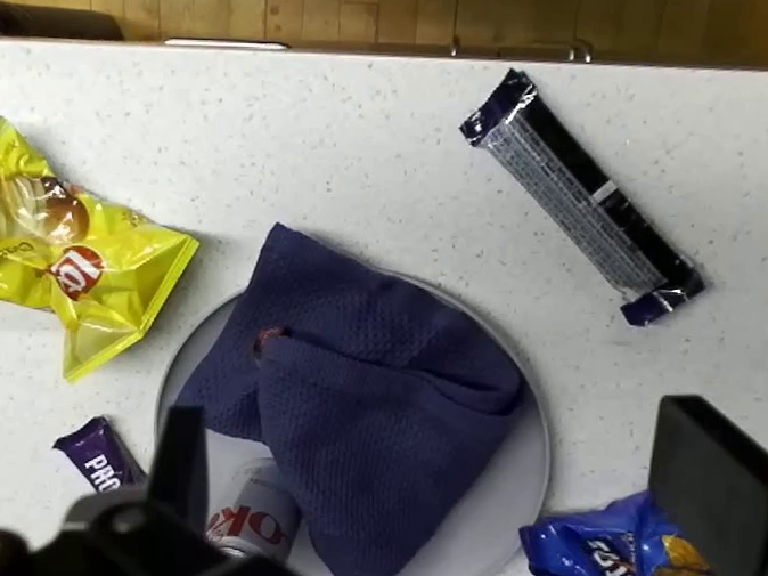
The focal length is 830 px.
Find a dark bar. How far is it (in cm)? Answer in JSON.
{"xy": [595, 192], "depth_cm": 46.0}
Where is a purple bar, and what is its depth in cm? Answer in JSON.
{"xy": [97, 455], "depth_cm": 59.1}
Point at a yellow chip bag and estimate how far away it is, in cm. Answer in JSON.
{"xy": [57, 252], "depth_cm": 51.7}
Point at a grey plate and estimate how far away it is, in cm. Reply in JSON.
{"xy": [493, 510], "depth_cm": 55.7}
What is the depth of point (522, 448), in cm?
53.7
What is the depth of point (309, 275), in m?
0.507
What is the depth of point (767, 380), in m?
0.498
